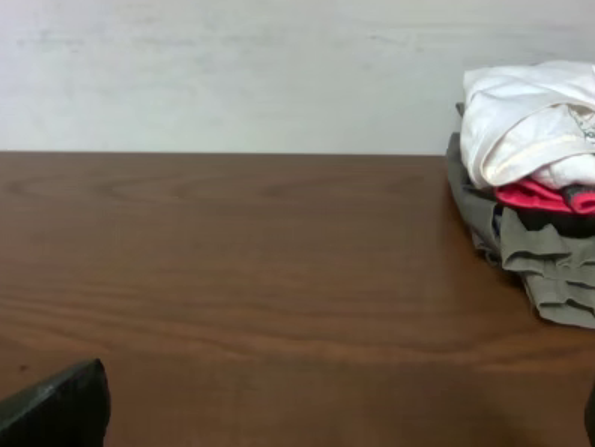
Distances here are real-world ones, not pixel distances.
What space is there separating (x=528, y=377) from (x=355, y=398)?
110 mm

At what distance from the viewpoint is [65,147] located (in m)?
0.693

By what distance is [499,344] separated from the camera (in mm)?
319

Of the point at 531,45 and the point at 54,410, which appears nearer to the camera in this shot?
the point at 54,410

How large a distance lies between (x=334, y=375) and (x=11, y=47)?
585 millimetres

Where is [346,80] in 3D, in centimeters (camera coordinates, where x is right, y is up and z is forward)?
(6.0, 17.0, 57.3)

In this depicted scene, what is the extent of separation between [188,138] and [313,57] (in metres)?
0.199

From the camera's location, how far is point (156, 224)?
1.630ft

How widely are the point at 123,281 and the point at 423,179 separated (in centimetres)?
32.7

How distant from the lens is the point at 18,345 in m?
0.363

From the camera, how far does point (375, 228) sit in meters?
0.461

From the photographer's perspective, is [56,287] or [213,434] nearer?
[213,434]

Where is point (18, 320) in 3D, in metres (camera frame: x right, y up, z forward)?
(-0.208, -0.073, 0.387)

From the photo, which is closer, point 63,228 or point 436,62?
point 63,228

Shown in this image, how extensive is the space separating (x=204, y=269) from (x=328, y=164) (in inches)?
9.26

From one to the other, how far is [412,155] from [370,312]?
0.301 meters

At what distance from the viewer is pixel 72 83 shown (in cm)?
64.2

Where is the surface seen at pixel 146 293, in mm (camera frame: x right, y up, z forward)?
(-120, -56, 404)

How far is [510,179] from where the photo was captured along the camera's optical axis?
0.333 metres

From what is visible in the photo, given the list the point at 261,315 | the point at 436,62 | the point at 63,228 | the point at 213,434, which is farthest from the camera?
the point at 436,62

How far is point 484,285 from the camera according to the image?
374mm

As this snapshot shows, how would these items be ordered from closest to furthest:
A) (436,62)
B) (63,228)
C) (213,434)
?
(213,434) < (63,228) < (436,62)

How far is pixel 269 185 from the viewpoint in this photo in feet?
1.829
